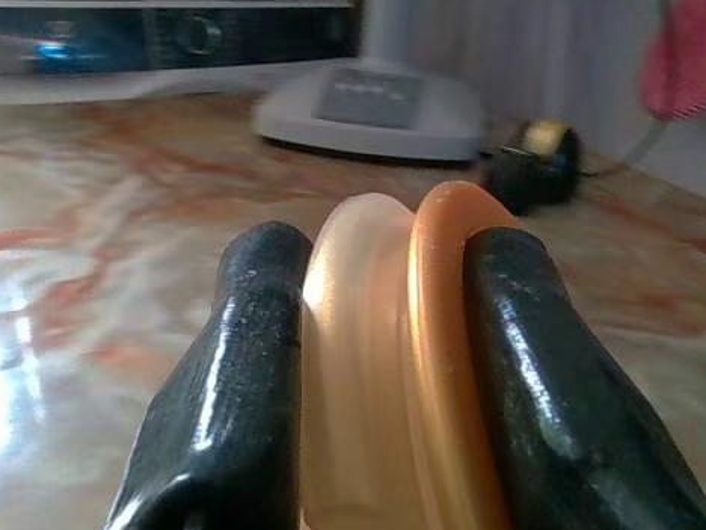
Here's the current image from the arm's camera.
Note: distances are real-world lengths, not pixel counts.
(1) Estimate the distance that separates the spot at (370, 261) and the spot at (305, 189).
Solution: I get 400 millimeters.
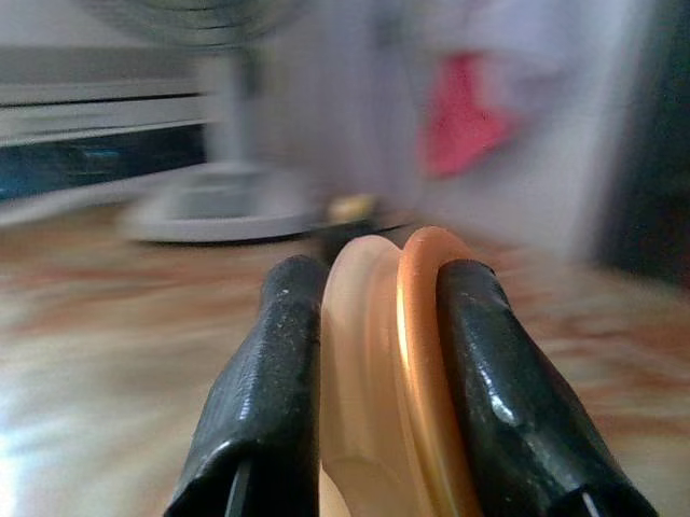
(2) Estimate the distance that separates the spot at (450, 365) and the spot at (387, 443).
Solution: I get 16 millimeters.
